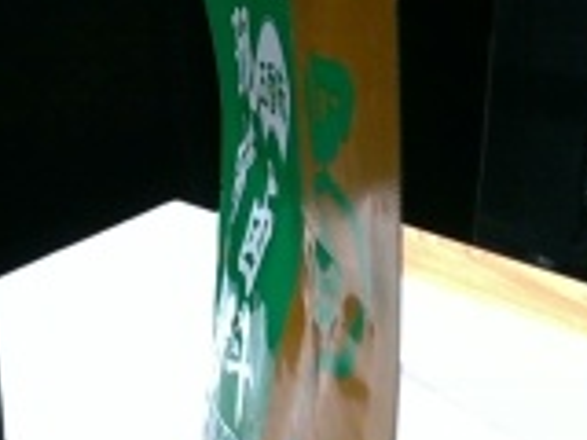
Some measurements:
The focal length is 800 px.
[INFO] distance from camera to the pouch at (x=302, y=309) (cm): 11.6
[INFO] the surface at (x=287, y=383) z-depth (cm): 12.2
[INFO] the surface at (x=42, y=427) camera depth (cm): 38.2
